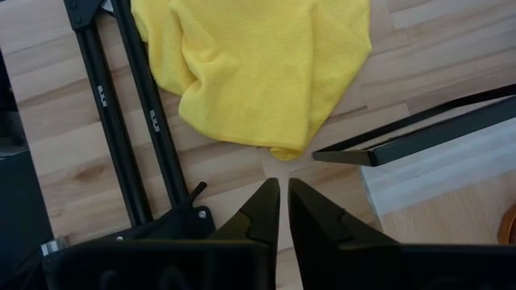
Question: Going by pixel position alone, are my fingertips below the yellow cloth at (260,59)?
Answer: yes

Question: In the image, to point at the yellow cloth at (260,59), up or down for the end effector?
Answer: up

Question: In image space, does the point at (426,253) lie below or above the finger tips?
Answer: below

